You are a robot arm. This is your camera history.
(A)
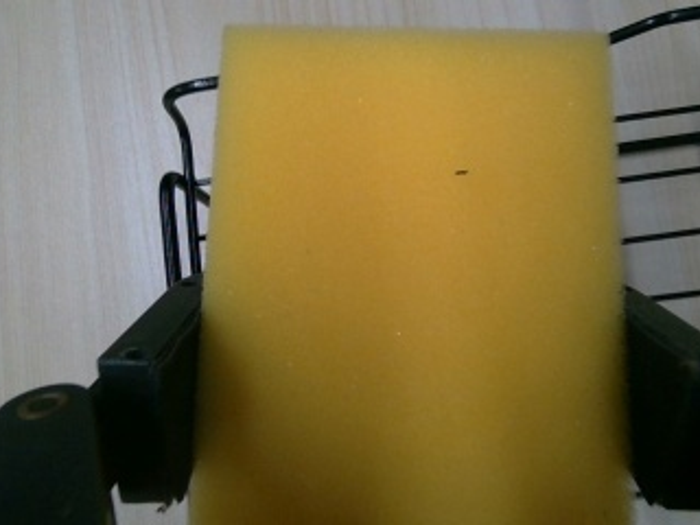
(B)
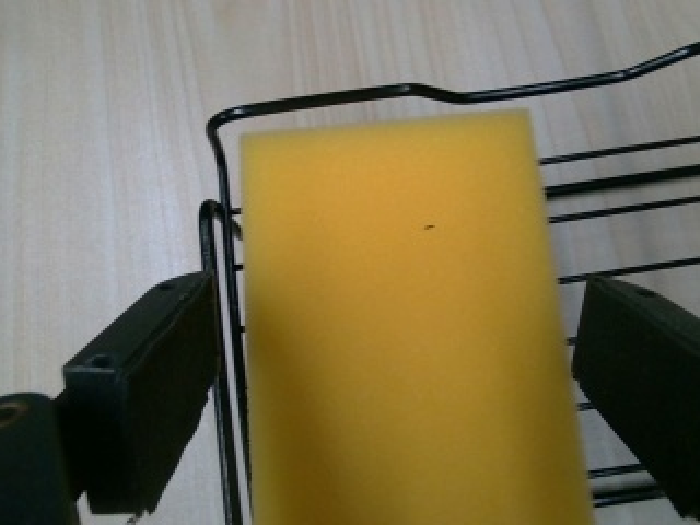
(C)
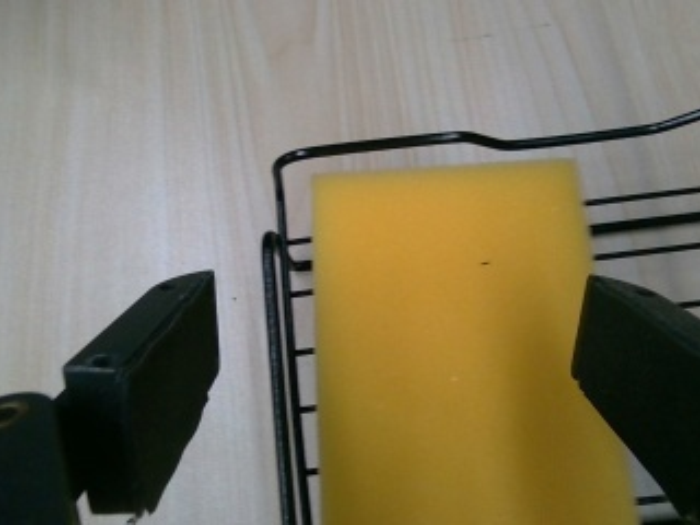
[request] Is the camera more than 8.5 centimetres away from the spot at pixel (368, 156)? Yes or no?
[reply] yes
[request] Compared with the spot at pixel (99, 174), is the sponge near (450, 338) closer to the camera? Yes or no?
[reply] yes
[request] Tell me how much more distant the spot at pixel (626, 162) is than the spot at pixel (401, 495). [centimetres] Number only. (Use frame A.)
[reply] 10.1
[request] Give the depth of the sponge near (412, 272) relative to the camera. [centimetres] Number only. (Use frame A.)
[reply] 7.5
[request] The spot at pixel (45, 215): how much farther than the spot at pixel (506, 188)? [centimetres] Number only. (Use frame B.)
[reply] 7.5
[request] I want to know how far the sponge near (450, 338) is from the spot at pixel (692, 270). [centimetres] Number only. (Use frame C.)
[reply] 12.6
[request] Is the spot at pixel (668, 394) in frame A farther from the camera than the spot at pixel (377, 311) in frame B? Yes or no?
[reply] no
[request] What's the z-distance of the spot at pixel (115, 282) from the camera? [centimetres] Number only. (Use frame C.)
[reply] 19.1
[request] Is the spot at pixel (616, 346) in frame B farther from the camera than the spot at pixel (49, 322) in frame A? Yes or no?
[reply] no
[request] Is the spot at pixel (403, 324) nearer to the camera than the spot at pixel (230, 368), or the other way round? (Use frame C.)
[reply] spot at pixel (403, 324)
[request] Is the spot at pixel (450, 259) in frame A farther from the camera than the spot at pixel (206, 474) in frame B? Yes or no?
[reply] no
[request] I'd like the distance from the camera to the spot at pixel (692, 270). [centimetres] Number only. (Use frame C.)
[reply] 18.0
